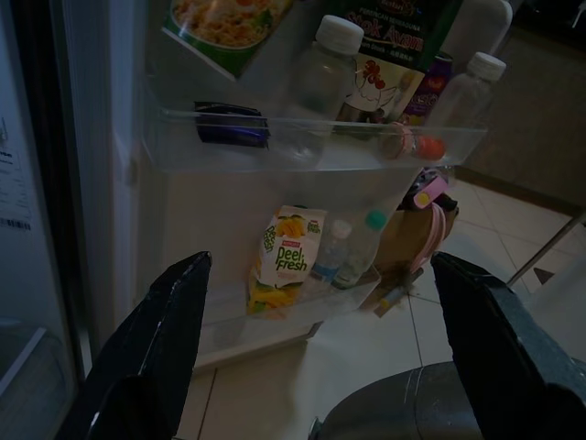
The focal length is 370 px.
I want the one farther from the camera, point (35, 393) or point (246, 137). Point (35, 393) is deeper.
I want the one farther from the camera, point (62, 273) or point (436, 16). Point (62, 273) is deeper.
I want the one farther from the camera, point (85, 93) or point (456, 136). Point (456, 136) is deeper.
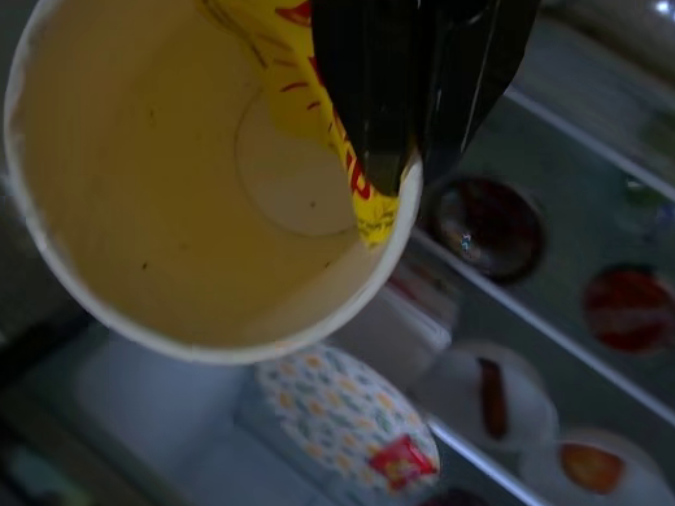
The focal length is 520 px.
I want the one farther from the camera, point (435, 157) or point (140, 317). Point (140, 317) is deeper.
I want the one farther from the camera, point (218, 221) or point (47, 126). Point (218, 221) is deeper.
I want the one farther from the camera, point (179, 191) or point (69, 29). Point (179, 191) is deeper.
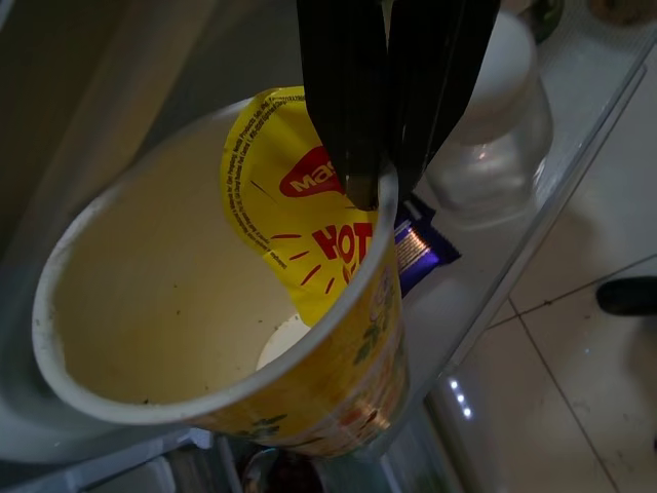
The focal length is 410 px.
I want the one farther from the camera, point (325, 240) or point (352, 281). Point (325, 240) is deeper.
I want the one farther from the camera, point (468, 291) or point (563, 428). Point (563, 428) is deeper.
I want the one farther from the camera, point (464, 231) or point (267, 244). Point (464, 231) is deeper.
